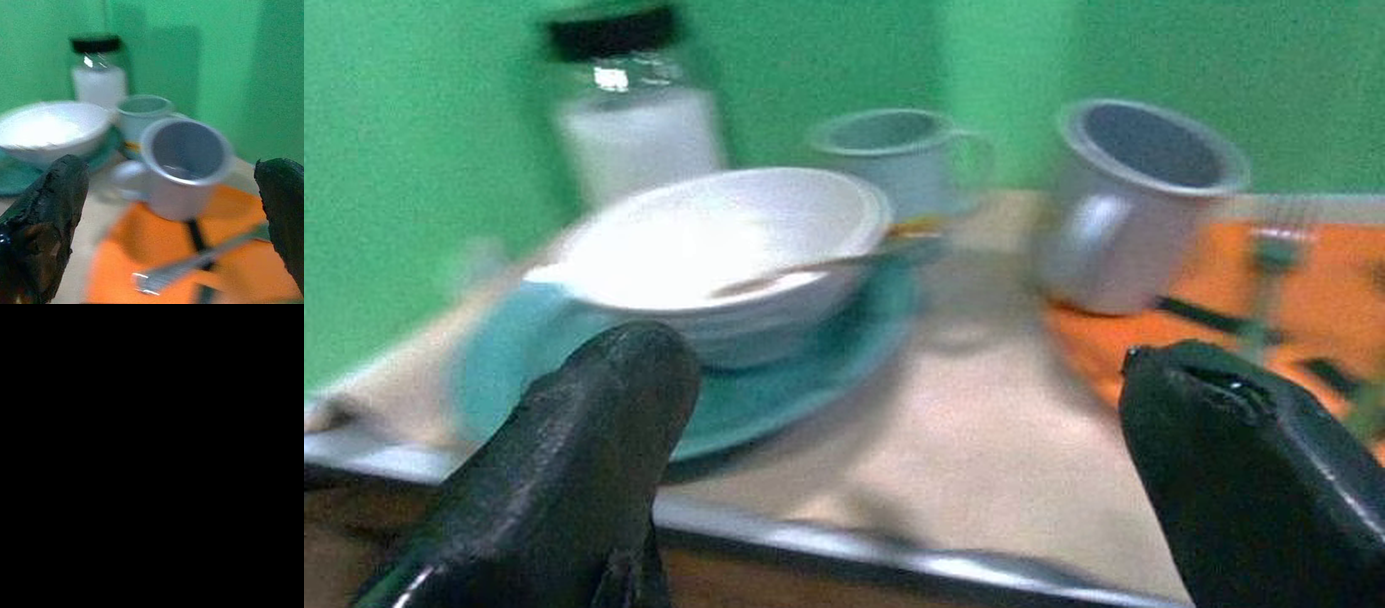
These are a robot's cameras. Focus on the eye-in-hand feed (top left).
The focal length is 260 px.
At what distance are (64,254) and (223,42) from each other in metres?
0.342

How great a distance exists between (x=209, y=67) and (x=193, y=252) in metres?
0.258

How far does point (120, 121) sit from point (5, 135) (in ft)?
0.510

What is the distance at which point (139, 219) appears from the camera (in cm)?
27.3

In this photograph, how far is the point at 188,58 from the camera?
0.395m

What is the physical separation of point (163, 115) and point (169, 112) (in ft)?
0.058

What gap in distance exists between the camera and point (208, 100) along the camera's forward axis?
38.9 centimetres

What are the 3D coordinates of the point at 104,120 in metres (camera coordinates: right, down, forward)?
(-0.068, -0.045, 0.372)

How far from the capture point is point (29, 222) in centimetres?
6.2

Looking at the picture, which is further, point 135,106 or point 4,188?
point 135,106

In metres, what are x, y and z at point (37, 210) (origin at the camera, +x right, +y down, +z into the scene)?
(-0.029, 0.015, 0.065)

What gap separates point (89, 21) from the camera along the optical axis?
0.508 metres

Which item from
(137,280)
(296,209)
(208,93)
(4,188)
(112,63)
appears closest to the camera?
(296,209)

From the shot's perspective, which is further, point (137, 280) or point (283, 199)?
point (137, 280)

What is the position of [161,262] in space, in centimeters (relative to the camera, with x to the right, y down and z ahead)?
(0.8, 9.9, 23.0)

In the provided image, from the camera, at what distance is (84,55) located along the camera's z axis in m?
0.450

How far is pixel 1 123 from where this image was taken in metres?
0.352

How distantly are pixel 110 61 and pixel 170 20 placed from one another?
127mm

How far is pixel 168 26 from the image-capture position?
16.15 inches

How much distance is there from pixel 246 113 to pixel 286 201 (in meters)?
0.286

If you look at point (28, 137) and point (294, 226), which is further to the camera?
point (28, 137)

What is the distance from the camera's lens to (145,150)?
9.20 inches

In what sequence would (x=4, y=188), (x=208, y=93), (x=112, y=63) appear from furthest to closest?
(x=112, y=63), (x=208, y=93), (x=4, y=188)
